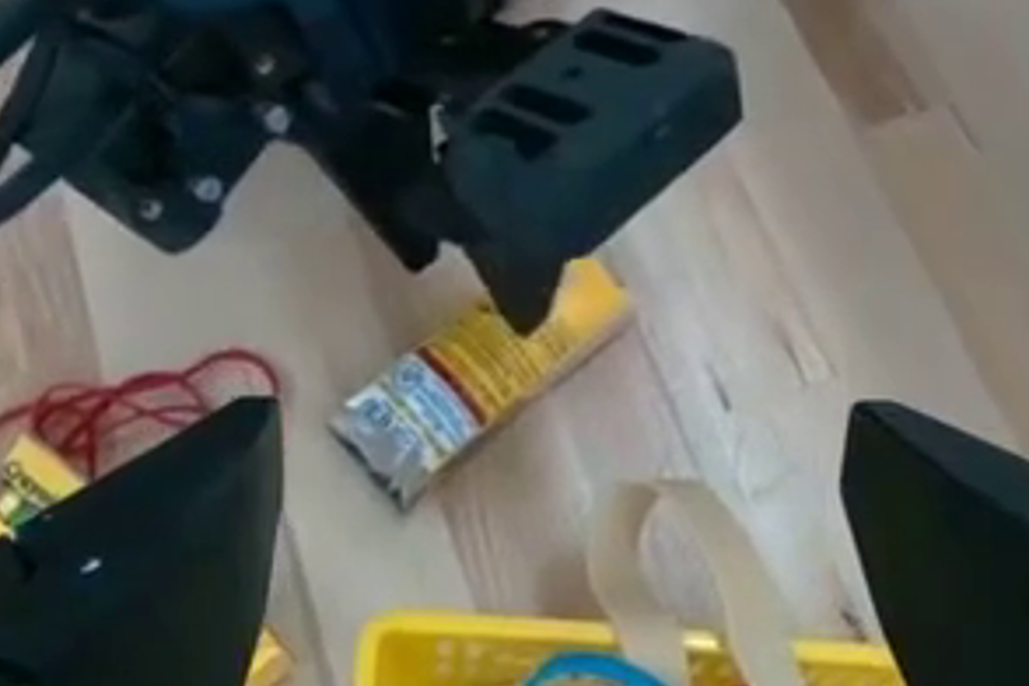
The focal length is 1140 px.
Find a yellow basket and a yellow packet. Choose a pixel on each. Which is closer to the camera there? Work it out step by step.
Yellow basket: pixel (439, 659), depth ~ 28.2 cm
Yellow packet: pixel (477, 369), depth ~ 33.4 cm
Comparison: 28.2 < 33.4
Closer to the camera: yellow basket
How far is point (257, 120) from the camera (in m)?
0.235
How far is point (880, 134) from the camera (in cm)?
39.5
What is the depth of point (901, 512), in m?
0.094
